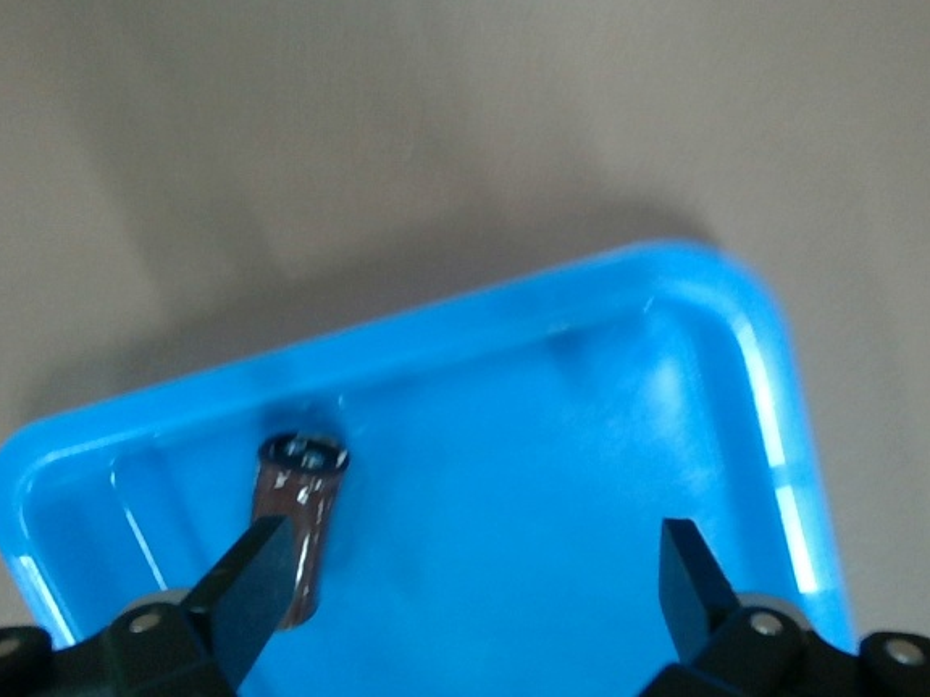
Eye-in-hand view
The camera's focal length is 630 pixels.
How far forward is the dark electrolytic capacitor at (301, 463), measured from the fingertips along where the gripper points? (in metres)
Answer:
0.042
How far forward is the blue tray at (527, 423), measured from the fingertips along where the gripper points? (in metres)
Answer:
0.053
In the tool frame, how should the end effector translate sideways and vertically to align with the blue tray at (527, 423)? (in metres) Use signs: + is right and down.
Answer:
[0.014, -0.021]
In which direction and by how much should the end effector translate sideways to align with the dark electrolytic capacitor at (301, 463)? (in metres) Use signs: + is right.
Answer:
-0.060
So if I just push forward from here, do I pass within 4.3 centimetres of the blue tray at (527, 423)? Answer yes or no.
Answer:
Yes.
